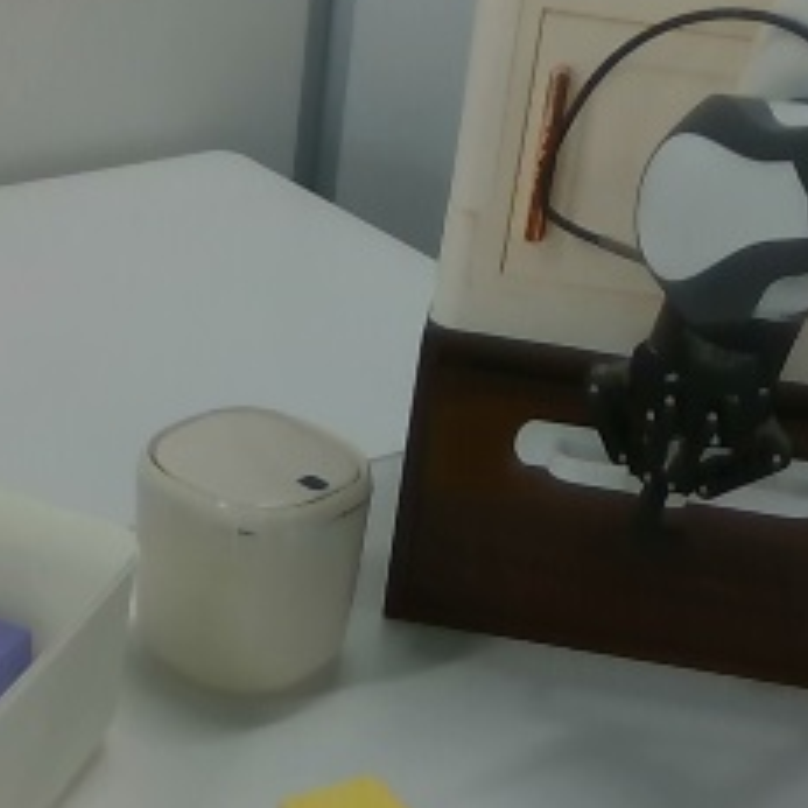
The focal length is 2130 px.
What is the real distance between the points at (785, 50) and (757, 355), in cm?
17.1
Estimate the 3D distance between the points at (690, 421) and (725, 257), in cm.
26.0
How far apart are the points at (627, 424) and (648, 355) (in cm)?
6.4
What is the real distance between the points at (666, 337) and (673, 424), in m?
0.062
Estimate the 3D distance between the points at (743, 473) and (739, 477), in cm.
0.3
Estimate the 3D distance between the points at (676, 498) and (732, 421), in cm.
6.8
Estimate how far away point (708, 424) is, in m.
1.186
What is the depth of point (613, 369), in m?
1.203
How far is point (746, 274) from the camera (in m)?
0.941
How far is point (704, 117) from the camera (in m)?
0.959
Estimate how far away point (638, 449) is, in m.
1.228
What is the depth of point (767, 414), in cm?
117.9
